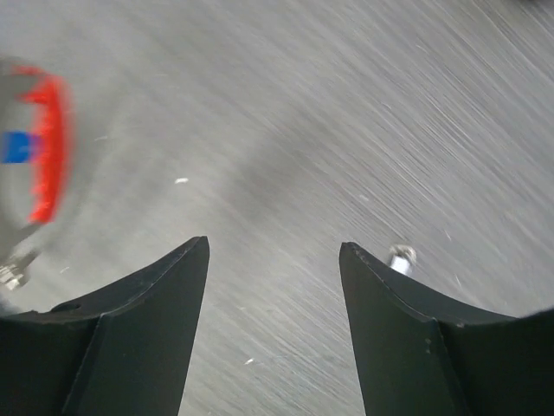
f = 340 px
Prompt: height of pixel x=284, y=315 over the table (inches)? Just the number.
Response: 0.0

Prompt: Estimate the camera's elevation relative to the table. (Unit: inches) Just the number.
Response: 12.6

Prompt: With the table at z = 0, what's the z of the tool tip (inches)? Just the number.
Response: 6.8

